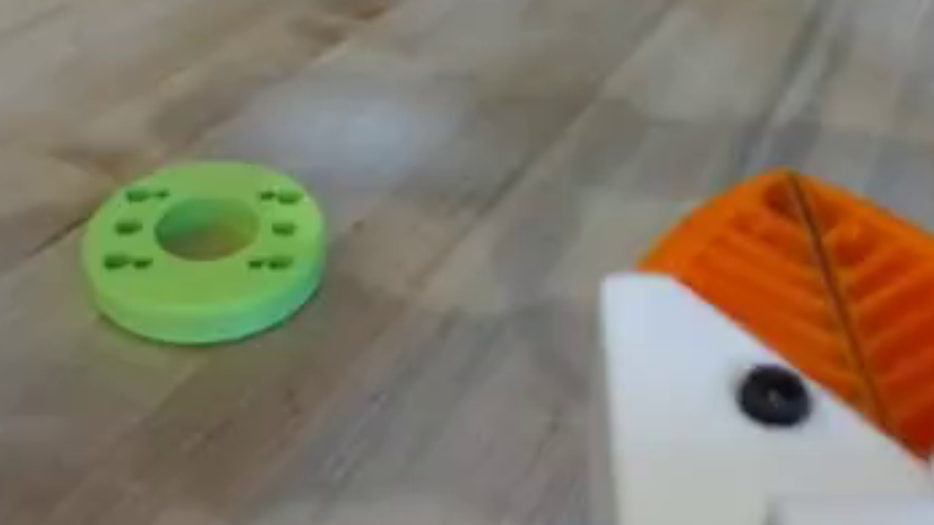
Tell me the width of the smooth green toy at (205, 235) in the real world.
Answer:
about 0.086m
